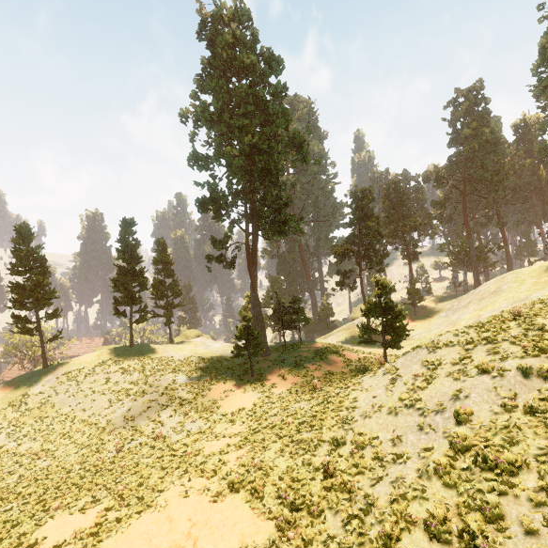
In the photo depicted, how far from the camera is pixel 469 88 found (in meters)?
55.1

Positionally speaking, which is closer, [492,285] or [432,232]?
[492,285]

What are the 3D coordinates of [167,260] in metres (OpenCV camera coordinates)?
(-16.22, -2.00, 45.41)

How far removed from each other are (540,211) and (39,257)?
91.0 m

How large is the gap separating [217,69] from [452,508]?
4246 cm

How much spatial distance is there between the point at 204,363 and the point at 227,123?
90.9ft

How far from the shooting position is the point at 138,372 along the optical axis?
31.7 metres

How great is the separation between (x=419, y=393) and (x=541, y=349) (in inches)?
180

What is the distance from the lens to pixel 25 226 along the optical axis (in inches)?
1297

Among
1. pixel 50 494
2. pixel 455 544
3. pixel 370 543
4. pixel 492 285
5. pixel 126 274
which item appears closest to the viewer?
pixel 455 544

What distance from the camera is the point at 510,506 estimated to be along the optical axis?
7050 mm

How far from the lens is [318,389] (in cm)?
2189

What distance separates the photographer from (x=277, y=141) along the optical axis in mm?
31195

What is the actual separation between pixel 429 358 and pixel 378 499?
7623mm

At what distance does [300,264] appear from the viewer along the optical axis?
78.2m

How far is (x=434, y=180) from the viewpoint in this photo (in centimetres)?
6121

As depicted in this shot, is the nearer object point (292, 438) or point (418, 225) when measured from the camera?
point (292, 438)

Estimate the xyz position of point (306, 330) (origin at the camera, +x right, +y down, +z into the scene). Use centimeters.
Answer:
(741, 1286, 6845)

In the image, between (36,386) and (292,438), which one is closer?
(292,438)

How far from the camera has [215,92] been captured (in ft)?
111

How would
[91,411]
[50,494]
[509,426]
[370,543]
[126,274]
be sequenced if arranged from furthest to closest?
[126,274], [91,411], [50,494], [509,426], [370,543]

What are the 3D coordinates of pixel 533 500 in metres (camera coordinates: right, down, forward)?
(5.89, 5.15, 6.89)

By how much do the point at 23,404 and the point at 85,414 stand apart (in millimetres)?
7185
